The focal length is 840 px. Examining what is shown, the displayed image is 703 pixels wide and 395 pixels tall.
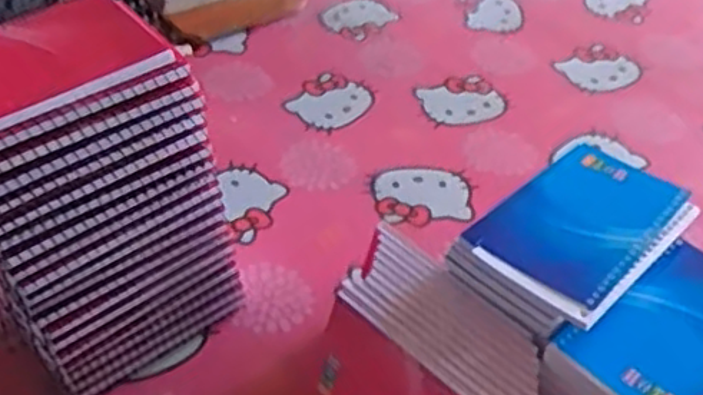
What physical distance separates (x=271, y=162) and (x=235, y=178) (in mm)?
38

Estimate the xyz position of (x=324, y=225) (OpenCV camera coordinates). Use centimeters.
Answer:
(-2.2, 2.2, 66.9)

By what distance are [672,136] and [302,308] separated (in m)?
0.385

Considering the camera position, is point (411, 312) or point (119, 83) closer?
point (119, 83)

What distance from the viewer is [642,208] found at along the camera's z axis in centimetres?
52.9

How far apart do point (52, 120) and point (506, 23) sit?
0.590 metres

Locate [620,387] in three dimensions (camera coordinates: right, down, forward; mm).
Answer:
(147, 104, 459)

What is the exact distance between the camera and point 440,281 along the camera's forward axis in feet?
1.731

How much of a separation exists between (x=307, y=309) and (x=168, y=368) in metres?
0.104

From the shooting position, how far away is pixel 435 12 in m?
0.914

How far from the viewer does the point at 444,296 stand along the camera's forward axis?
0.517m

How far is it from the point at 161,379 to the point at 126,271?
96 mm

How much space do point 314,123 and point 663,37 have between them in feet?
1.289

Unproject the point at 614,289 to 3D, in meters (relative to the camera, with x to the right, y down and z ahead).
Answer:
(0.151, 0.053, 0.481)

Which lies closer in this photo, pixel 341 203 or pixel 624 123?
pixel 341 203

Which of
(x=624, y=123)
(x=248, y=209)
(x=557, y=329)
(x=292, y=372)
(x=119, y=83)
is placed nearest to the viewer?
(x=119, y=83)

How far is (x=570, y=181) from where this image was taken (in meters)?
0.546

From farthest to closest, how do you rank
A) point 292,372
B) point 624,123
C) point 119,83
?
point 624,123, point 292,372, point 119,83

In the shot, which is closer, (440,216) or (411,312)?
(411,312)

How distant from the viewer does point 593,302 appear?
1.545ft

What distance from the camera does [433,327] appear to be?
50.3 centimetres

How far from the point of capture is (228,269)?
0.576 metres

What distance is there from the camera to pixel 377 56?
0.852m
